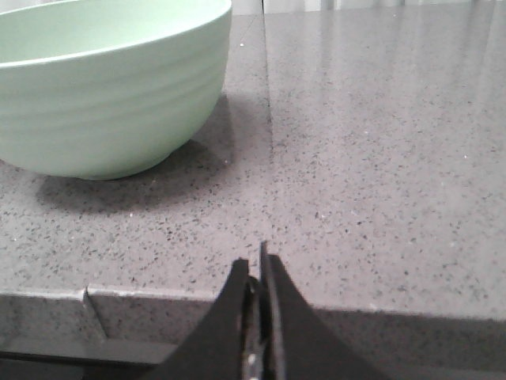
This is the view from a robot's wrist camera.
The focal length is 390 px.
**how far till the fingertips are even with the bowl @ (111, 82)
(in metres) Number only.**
0.098

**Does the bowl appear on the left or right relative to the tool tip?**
left

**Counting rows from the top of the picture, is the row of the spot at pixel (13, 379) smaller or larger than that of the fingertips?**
larger

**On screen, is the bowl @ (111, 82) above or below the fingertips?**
above

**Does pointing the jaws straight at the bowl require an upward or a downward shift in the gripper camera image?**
up

